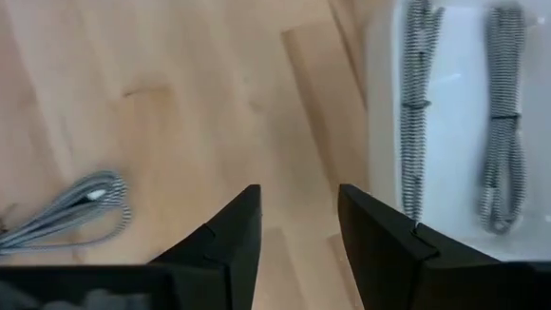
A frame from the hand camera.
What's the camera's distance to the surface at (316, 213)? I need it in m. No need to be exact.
0.23 m.
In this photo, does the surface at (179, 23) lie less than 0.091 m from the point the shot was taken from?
No.
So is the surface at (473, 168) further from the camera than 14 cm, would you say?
Yes.
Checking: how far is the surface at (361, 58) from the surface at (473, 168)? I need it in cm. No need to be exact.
12 cm.
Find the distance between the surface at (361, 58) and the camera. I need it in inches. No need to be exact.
9 in.
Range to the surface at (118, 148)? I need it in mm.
217 mm.
